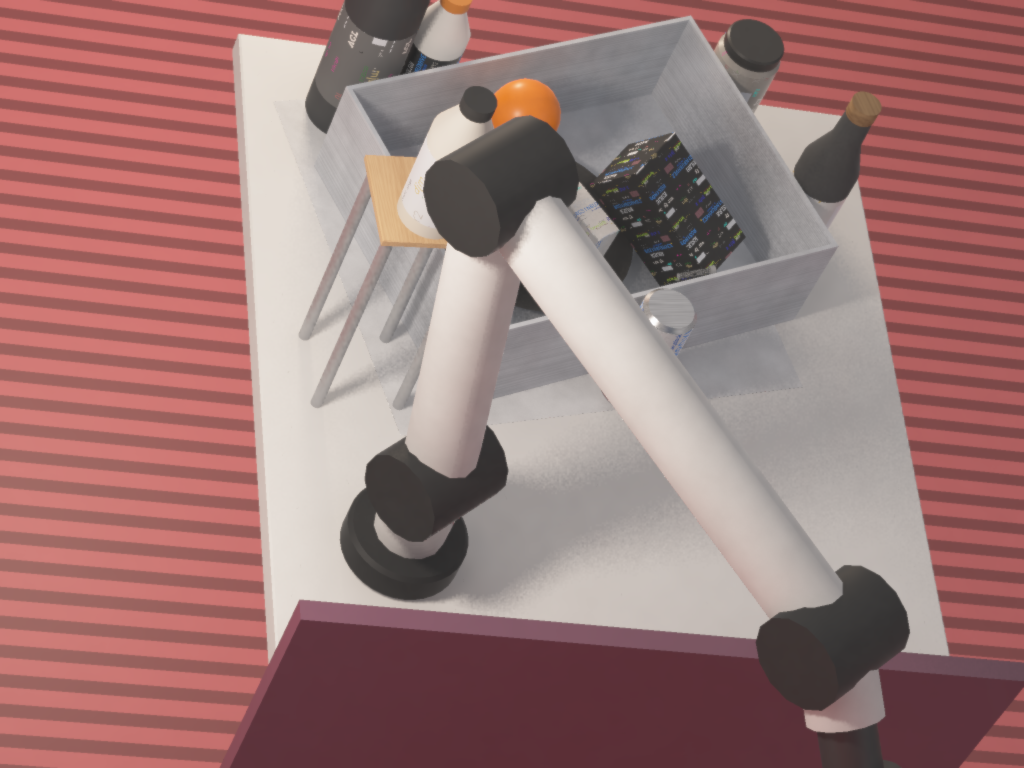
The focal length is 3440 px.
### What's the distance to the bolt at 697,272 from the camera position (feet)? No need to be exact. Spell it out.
eleven feet

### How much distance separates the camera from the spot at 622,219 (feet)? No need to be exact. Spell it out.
eleven feet

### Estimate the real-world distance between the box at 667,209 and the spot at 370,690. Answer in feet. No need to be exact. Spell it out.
two feet

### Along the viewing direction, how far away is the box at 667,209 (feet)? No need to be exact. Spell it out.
eleven feet

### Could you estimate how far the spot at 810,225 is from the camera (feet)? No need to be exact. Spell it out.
eleven feet

